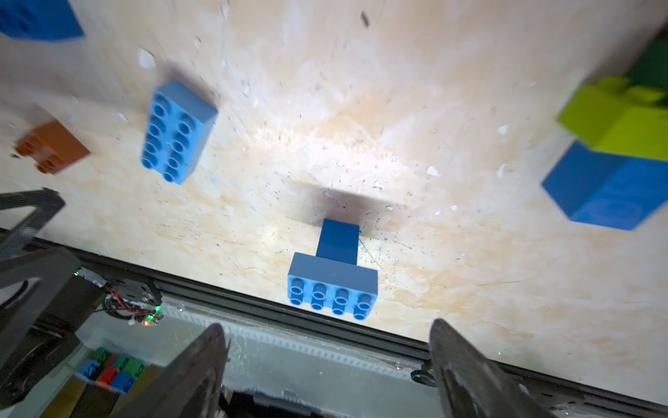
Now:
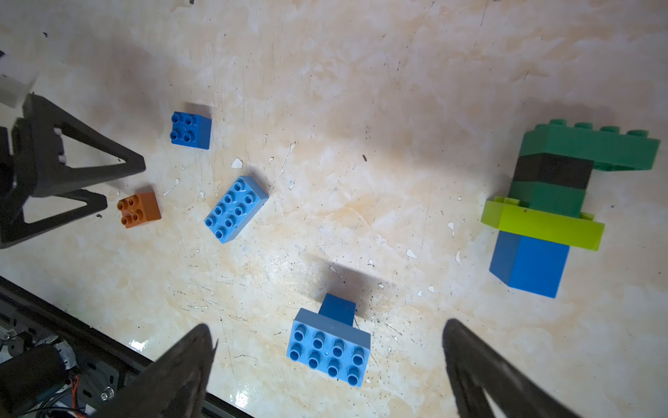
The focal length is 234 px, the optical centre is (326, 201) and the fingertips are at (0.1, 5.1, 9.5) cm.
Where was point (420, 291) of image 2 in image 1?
[439, 210]
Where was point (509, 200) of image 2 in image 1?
[640, 95]
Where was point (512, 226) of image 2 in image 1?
[624, 145]
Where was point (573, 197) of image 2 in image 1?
out of view
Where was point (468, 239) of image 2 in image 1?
[524, 147]
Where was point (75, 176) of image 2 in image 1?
out of view
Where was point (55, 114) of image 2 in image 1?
out of view
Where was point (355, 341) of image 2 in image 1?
[360, 286]
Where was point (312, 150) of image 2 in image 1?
[264, 16]
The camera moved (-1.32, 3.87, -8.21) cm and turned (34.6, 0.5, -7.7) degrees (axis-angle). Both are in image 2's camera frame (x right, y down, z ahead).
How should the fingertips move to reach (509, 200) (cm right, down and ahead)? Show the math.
Match in image 1: (640, 95)
Lens distortion: small
With the camera's turn undone = (640, 95) rotated by (-34.6, -0.5, 7.7) degrees = (628, 284)
Parallax in x = 628 − 509 = 119 px
Pixels from centre = 628 − 326 = 302 px
Depth = (focal length × move right − pixels from centre × move ahead) / parallax = (234 × (-1.32) − 302 × (-8.21)) / 119 = (-308.88 − (-2479.42)) / 119 = 2170.54 / 119 = 18.2 cm
Right of the camera = (x − centre x) × depth / focal length = (509 − 326) × 18.2 / 234 = 14.2 cm
Down from the camera = (y − centre y) × depth / focal length = (200 − 201) × 18.2 / 234 = -0.1 cm
Offset = (right, down, depth) − fingertips = (14.2, -0.1, 18.2) − (0.1, 5.1, 9.5) = (14.1, -5.2, 8.7) cm
Is that point where the fingertips would close? no
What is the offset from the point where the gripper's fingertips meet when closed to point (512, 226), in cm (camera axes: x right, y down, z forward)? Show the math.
Match in image 1: (624, 145)
Lens distortion: small
With the camera's turn undone = (624, 145) rotated by (-34.6, -0.5, 7.7) degrees = (643, 337)
Parallax in x = 643 − 512 = 131 px
Pixels from centre = 643 − 326 = 317 px
Depth = (focal length × move right − pixels from centre × move ahead) / parallax = (234 × (-1.32) − 317 × (-8.21)) / 131 = (-308.88 − (-2602.57)) / 131 = 2293.69 / 131 = 17.5 cm
Right of the camera = (x − centre x) × depth / focal length = (512 − 326) × 17.5 / 234 = 13.9 cm
Down from the camera = (y − centre y) × depth / focal length = (226 − 201) × 17.5 / 234 = 1.9 cm
Offset = (right, down, depth) − fingertips = (13.9, 1.9, 17.5) − (0.1, 5.1, 9.5) = (13.8, -3.2, 8.0) cm
Is that point where the fingertips would close? no
